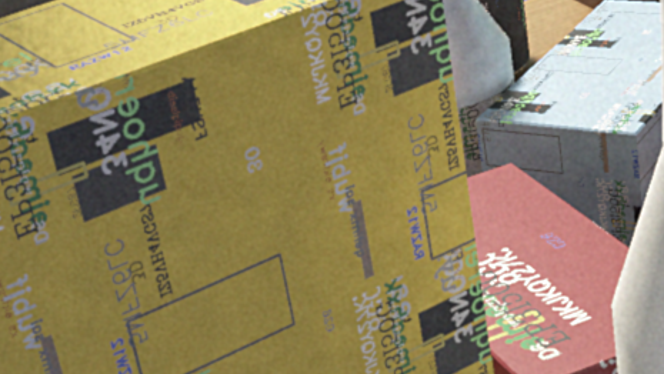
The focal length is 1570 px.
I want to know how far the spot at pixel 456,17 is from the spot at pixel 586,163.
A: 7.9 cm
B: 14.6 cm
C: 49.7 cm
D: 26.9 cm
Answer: A
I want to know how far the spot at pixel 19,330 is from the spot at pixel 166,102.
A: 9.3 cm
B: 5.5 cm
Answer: B
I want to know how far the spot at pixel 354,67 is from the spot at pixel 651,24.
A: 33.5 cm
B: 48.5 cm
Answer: A
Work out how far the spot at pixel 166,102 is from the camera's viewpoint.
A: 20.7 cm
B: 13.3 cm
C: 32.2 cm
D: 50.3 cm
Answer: C
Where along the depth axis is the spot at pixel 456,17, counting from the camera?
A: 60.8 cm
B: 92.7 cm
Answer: A
